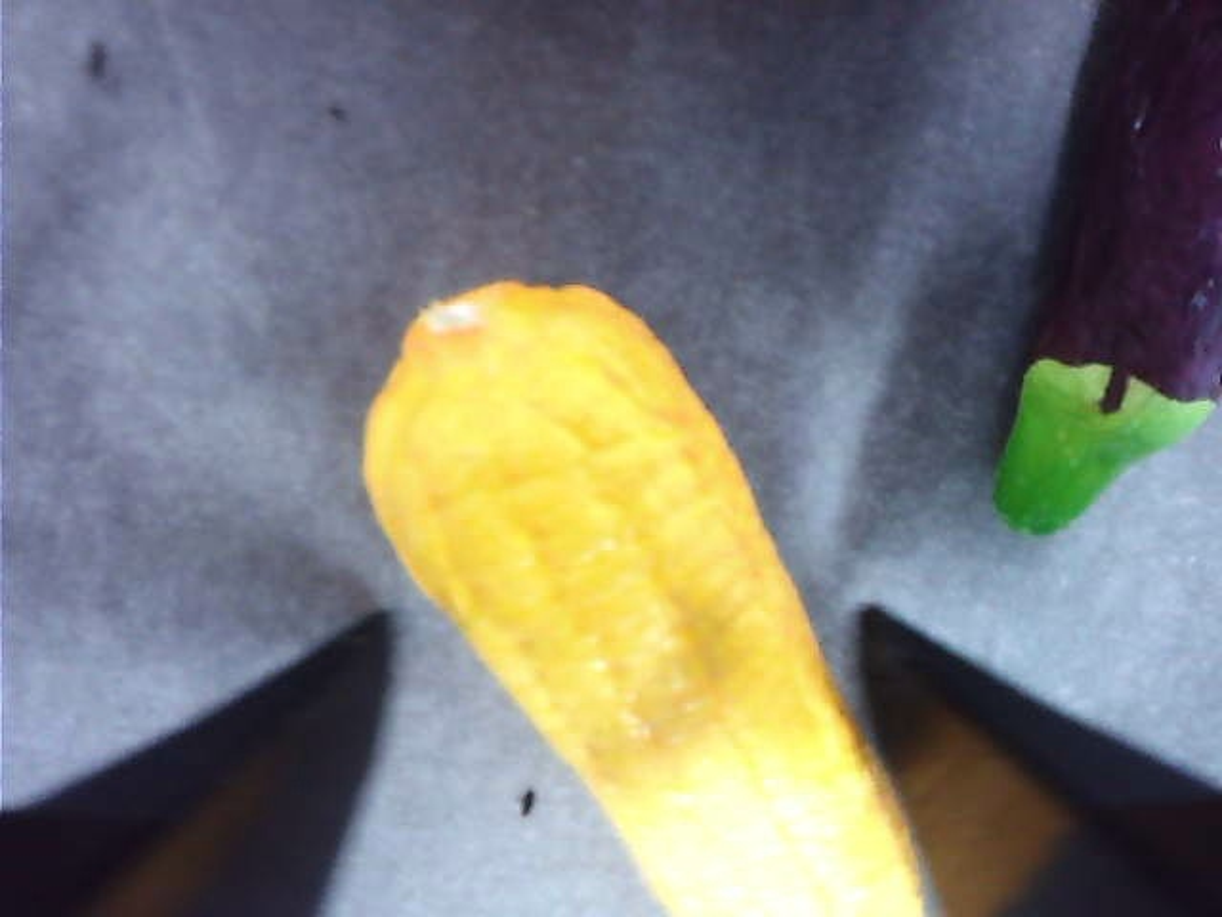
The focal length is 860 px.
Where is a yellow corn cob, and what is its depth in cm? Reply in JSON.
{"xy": [558, 486], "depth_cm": 9.4}
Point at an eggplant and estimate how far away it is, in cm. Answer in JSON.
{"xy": [1121, 381], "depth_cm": 12.9}
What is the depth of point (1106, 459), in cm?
13.4
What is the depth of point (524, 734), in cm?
14.7
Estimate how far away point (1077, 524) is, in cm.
16.1
